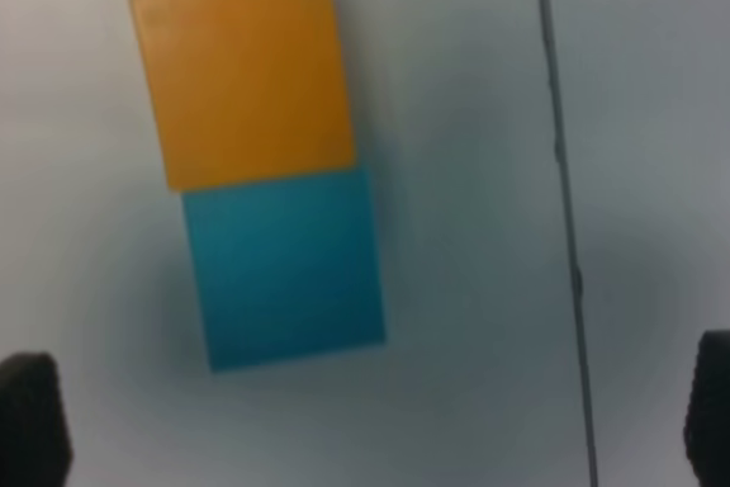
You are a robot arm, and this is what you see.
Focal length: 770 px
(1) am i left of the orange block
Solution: no
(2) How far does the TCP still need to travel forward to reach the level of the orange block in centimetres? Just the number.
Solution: 7.1
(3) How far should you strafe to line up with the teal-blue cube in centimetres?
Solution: left 2.2
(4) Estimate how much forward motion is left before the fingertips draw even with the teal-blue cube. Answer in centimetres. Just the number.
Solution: 6.0
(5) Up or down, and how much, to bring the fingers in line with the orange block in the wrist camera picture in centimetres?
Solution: up 2.8
